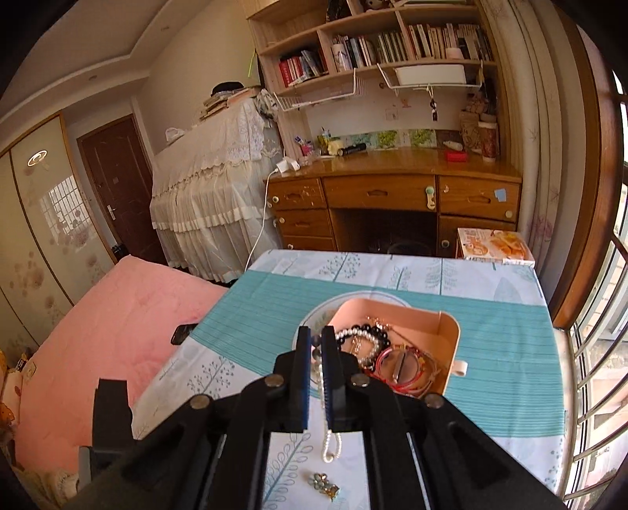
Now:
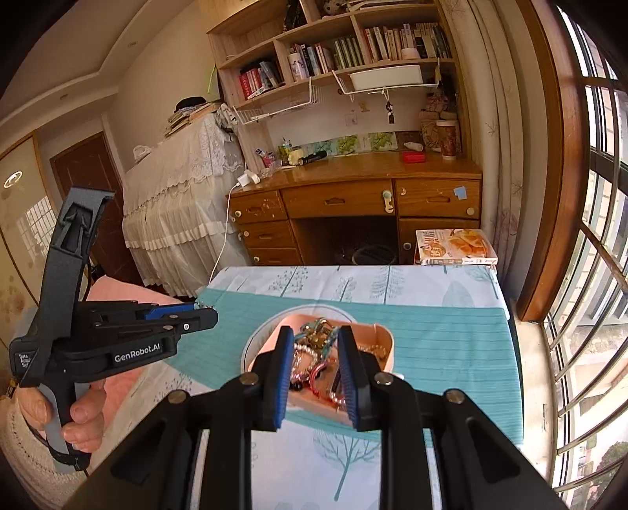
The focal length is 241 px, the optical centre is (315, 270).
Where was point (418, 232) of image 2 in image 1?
[460, 229]
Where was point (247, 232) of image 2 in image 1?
[283, 219]
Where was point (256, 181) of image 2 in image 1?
[296, 168]
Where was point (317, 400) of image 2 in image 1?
hidden
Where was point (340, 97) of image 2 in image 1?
[382, 92]
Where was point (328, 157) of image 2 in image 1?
[367, 150]
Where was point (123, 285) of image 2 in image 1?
[150, 265]
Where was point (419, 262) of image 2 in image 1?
[463, 259]
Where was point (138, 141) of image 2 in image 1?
[170, 123]
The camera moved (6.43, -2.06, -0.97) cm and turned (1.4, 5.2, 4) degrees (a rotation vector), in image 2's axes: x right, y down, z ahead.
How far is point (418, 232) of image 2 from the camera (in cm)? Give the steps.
In image 1: (460, 229)
Lens distortion: too large to triangulate
Estimated depth ~ 73.2 cm
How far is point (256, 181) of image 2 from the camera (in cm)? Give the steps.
In image 1: (296, 168)
Lens distortion: too large to triangulate
Estimated depth ~ 113.2 cm
